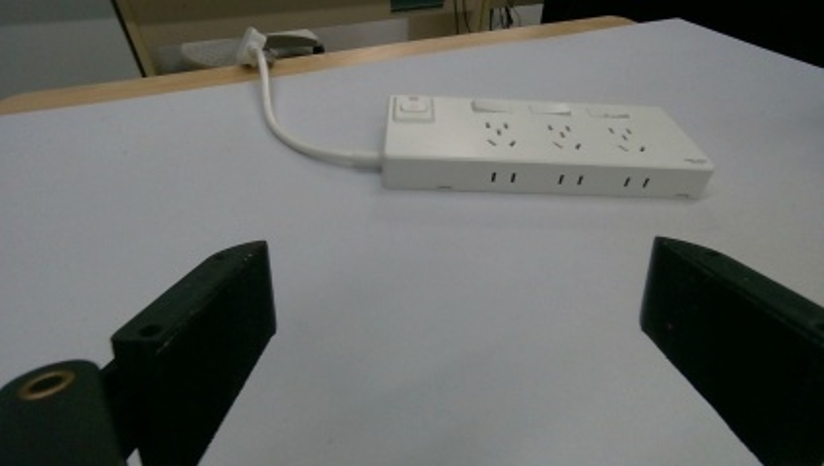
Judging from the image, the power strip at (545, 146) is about 21 cm long.
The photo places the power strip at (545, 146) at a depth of 28 cm.
